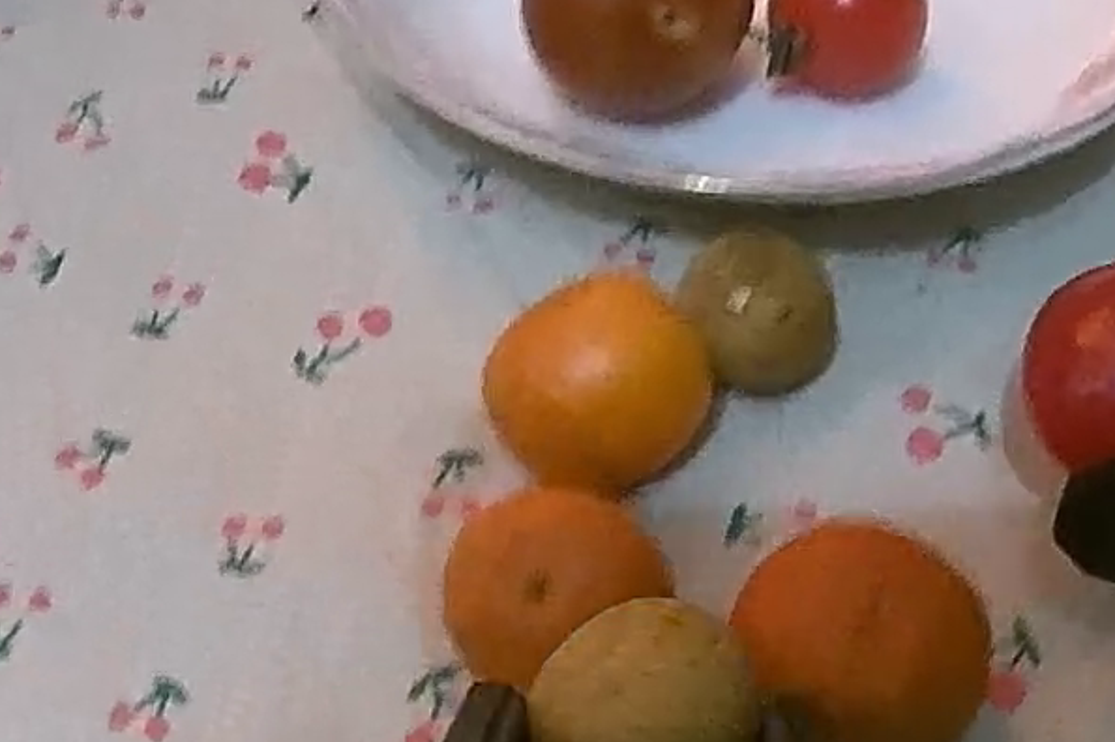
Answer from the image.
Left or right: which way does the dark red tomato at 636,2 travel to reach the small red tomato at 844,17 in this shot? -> Right
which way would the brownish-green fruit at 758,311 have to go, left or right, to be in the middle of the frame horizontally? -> Left
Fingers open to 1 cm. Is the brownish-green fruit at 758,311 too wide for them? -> Yes
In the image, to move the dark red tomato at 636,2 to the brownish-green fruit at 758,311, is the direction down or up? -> Down
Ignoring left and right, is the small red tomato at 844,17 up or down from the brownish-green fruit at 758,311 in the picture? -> Up
